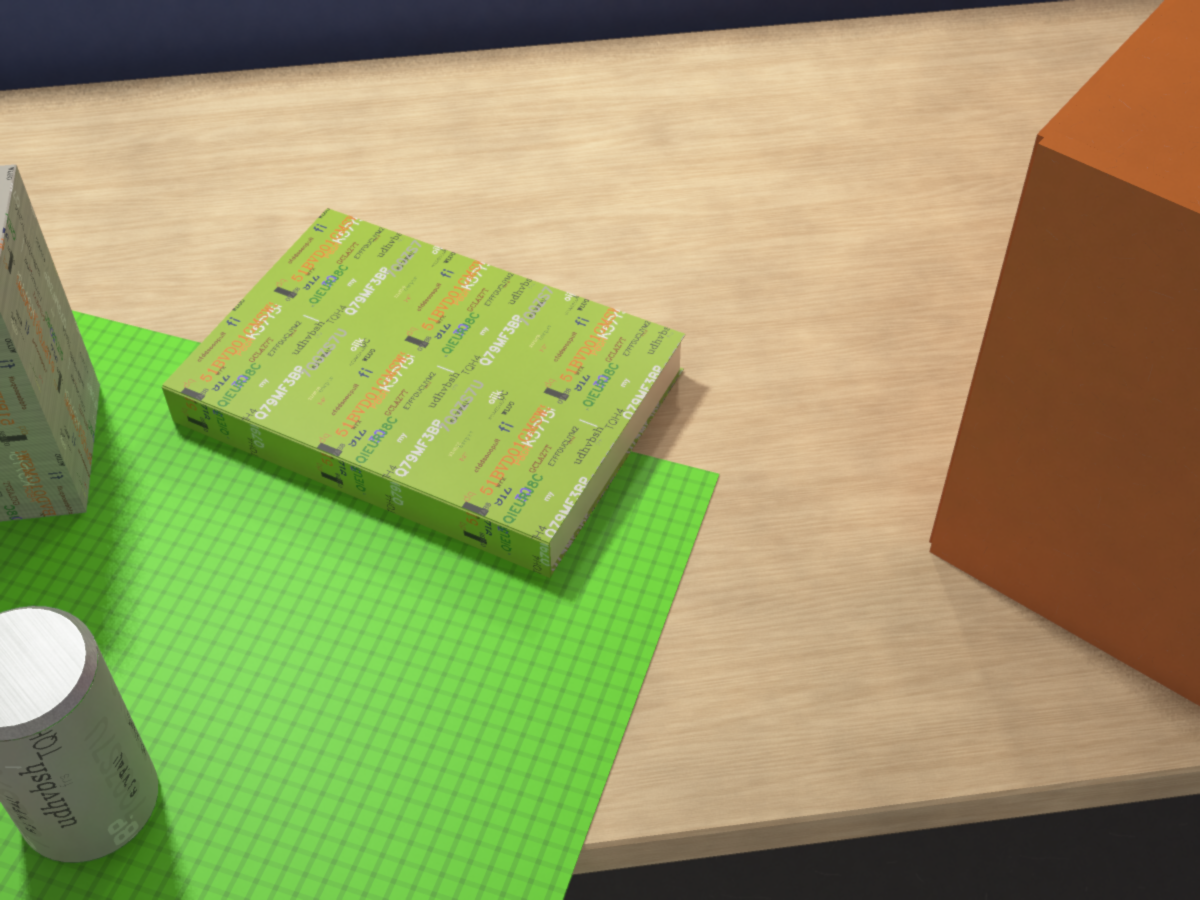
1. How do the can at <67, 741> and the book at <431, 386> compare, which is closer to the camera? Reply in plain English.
The closer one is the can.
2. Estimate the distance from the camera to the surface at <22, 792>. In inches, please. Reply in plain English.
About 25.9 in.
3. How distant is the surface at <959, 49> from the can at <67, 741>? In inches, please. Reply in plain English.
Approximately 31.5 in.
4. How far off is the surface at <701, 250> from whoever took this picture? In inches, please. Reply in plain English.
It's 38.8 in away.
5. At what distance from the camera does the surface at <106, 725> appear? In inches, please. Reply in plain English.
The camera is 26.0 in from the surface at <106, 725>.
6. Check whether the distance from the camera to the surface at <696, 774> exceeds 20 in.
yes
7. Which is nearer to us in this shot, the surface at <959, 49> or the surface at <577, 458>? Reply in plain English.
Should be the surface at <577, 458>.
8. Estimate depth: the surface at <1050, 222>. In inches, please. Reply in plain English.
The depth is 25.1 in.
